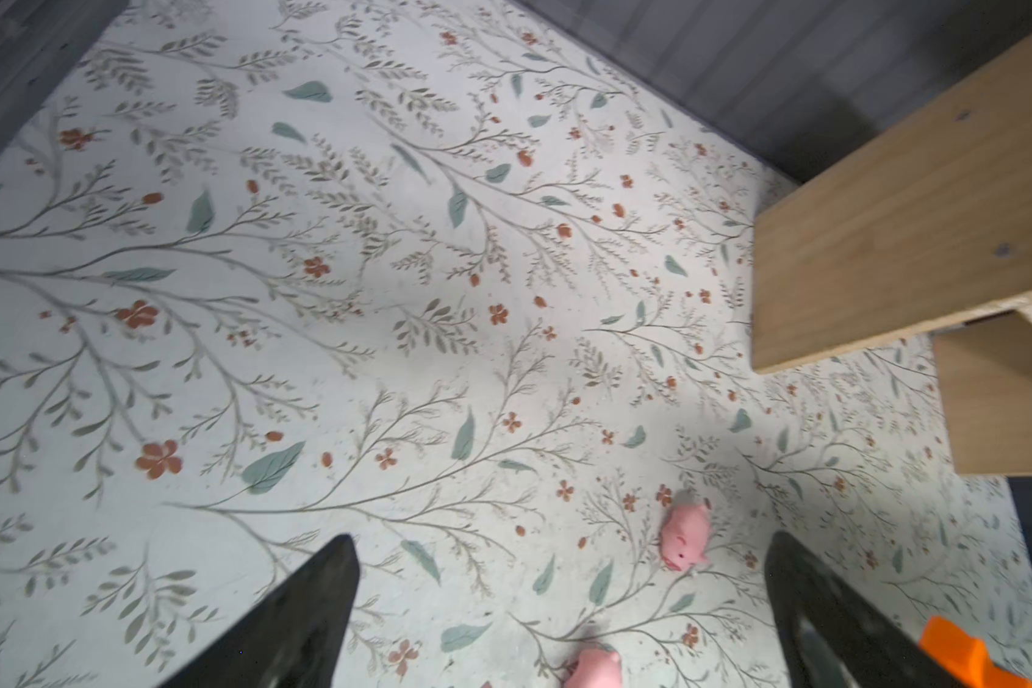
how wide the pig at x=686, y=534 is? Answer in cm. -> 3.7 centimetres
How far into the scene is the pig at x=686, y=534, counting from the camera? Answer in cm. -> 31.5 centimetres
